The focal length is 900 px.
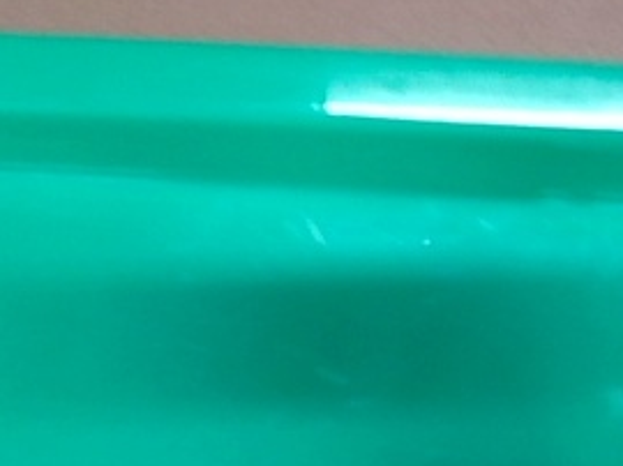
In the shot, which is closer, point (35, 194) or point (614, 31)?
point (614, 31)

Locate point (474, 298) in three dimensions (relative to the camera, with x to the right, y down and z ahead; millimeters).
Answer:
(36, 14, 194)

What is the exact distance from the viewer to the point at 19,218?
21.2 cm

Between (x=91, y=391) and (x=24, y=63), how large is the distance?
7.4 cm

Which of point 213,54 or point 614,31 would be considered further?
point 614,31

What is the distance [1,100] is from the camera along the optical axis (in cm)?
18.0

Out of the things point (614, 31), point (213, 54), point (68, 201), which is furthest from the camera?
point (68, 201)

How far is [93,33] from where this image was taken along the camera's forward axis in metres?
0.21

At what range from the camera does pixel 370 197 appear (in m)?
0.20

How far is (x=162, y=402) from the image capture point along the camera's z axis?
0.21m

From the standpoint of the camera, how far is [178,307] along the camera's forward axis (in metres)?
0.21

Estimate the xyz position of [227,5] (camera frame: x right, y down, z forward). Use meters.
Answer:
(-0.017, -0.048, 0.204)

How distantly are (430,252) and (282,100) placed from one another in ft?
0.16

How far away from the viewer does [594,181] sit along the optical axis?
0.18m

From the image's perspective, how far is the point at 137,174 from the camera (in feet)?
0.67

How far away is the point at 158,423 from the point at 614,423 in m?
0.10

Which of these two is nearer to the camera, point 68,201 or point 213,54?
point 213,54

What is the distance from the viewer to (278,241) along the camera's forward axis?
7.94 inches

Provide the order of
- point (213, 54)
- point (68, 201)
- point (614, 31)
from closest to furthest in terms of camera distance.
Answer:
point (213, 54)
point (614, 31)
point (68, 201)

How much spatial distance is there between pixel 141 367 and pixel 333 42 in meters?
0.08

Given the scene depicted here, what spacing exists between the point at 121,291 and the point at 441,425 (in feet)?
0.25

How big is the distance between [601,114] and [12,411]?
0.477 ft

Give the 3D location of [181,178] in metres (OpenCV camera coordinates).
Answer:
(-0.027, -0.011, 0.204)
